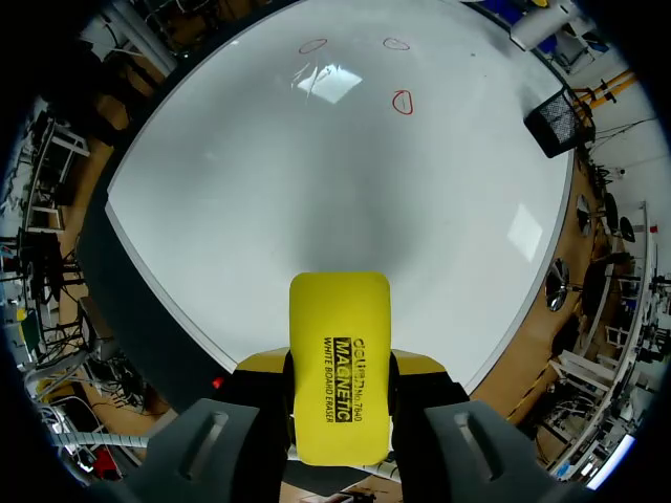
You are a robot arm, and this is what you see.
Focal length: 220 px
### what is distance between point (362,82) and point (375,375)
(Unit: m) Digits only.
0.273

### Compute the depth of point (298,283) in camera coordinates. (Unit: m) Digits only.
0.100

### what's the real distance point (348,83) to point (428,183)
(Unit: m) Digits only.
0.147

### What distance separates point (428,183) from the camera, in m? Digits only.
0.194

